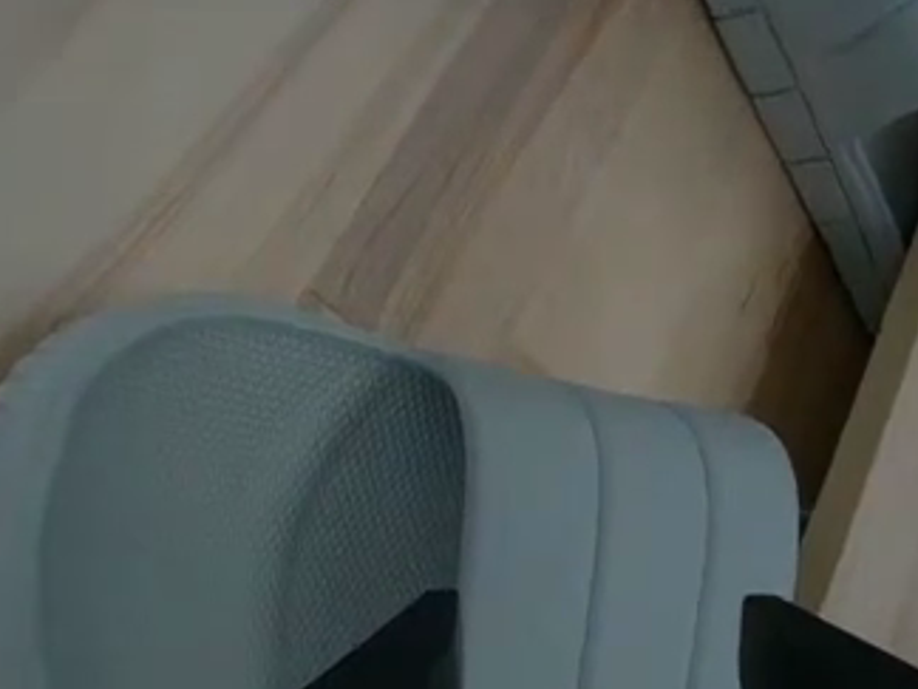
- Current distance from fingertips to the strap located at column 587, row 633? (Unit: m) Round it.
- 0.04 m
